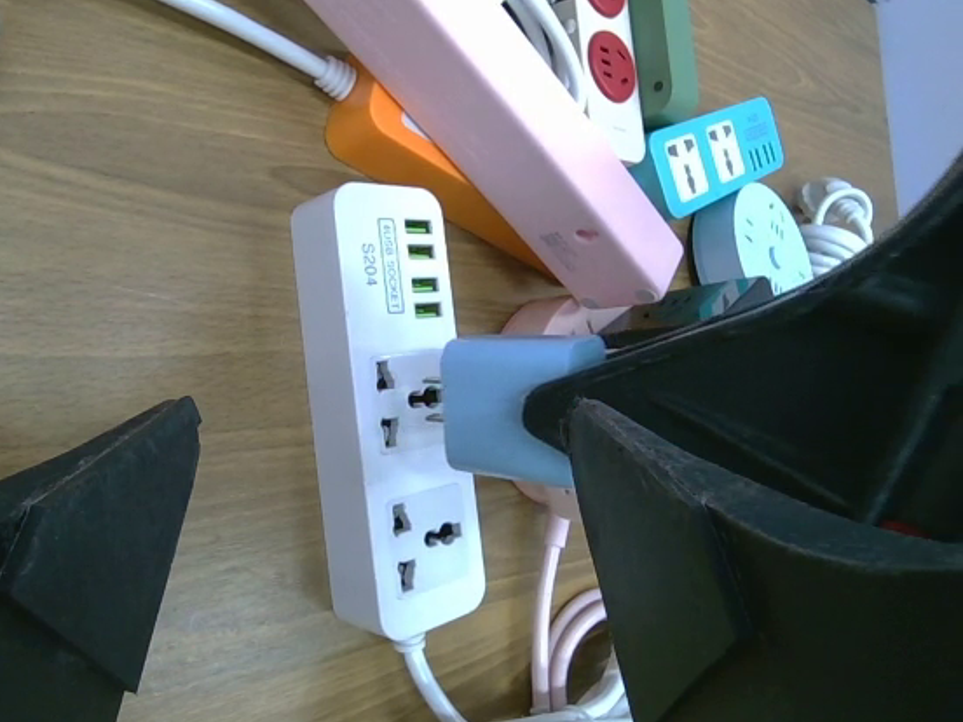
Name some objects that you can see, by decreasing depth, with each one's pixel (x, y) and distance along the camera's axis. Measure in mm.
- round blue white power strip: [751, 232], 410 mm
- blue power strip: [693, 164], 377 mm
- orange power strip: [367, 131], 249 mm
- white power strip: [403, 543], 234 mm

